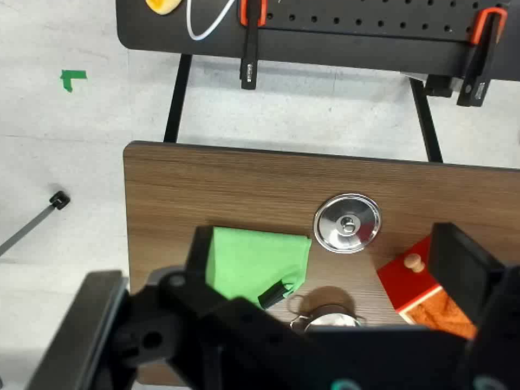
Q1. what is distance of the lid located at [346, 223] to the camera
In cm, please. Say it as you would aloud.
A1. fifty-seven centimetres

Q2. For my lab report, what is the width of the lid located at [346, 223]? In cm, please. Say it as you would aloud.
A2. ten centimetres

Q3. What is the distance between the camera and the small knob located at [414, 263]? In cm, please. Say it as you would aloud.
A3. fifty-seven centimetres

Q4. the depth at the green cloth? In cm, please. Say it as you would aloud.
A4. fifty-eight centimetres

